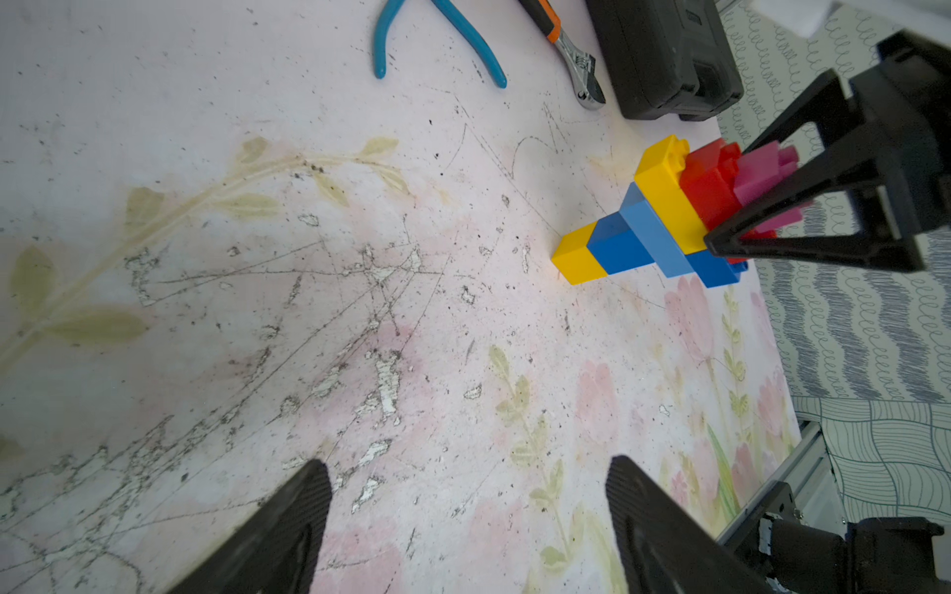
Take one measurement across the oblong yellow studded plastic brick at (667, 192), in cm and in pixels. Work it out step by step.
True span ≈ 6.4 cm
Edge pixels: (657, 143), (679, 247)
Span in the image = √((679 - 657)² + (247 - 143)²) = 106 px
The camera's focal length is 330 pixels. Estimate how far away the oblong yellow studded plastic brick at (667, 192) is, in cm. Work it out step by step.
Depth = focal length × true span / span in the image = 330 × 6.4 / 106 = 19.9 cm
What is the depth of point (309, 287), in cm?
18.6
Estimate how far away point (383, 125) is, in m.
0.23
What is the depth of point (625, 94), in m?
0.40
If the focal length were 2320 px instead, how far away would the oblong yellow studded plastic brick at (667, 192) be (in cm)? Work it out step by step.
Depth = focal length × true span / span in the image = 2320 × 6.4 / 106 = 140.1 cm
